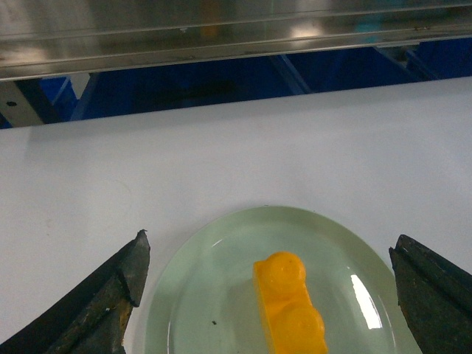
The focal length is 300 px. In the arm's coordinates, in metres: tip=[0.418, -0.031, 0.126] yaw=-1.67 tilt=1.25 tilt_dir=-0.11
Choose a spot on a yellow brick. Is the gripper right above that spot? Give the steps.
Yellow brick: at (289, 310)
Where the gripper would land: (259, 330)
Error right in the picture ≈ 0.018 m
Error up in the picture ≈ 0.006 m
Picture right, in the arm's axes = (cos(yaw), sin(yaw)) = (cos(-1.67), sin(-1.67)) = (-0.099, -0.995)
Picture up, in the arm's axes = (-sin(yaw), cos(yaw)) = (0.995, -0.099)
Move = error right × picture right + error up × picture up = 0.018 × (-0.099, -0.995) + 0.006 × (0.995, -0.099) = (0.004, -0.019) m
Target = tip + move = (0.418, -0.031) + (0.004, -0.019) = (0.422, -0.050) m
Length of the move = √(0.004² + (-0.019)²) = 0.019 m
Lined up (within 0.02 m)? 0.019 < 0.02, so yes
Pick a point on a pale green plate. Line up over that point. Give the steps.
Pale green plate: at (199, 296)
Where the gripper would land: (259, 330)
Error right in the picture ≈ -0.041 m
Error up in the picture ≈ 0.032 m
Picture right, in the arm's axes = (cos(yaw), sin(yaw)) = (cos(-1.67), sin(-1.67)) = (-0.099, -0.995)
Picture up, in the arm's axes = (-sin(yaw), cos(yaw)) = (0.995, -0.099)
Move = error right × picture right + error up × picture up = -0.041 × (-0.099, -0.995) + 0.032 × (0.995, -0.099) = (0.036, 0.038) m
Target = tip + move = (0.418, -0.031) + (0.036, 0.038) = (0.454, 0.007) m
Length of the move = √(0.036² + 0.038²) = 0.052 m
Lined up to begin with (within 0.02 m)? 0.052 ≥ 0.02, so no
